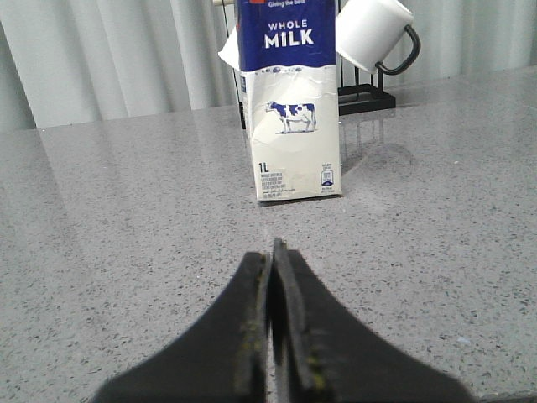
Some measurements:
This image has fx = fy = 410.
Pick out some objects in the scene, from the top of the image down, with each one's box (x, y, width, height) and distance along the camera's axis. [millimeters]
1. milk carton: [236, 0, 105, 201]; 310 mm
2. white mug: [336, 0, 84, 75]; 532 mm

